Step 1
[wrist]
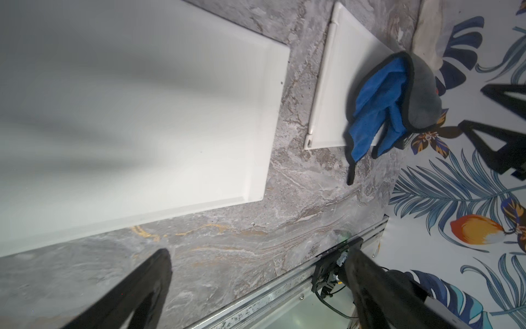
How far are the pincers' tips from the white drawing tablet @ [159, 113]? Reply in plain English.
About 0.114 m straight-line.
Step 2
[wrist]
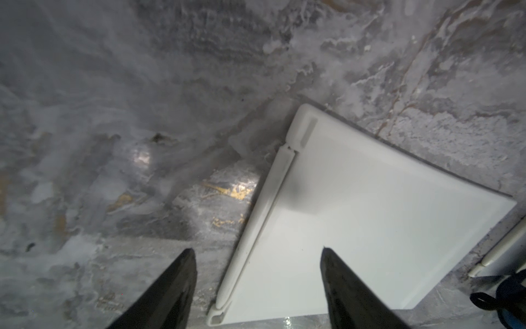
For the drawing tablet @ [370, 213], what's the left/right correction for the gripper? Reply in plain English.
About 0.078 m to the right, I think.
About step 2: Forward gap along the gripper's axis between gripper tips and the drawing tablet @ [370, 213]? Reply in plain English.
Roughly 0.038 m ahead of the tips.
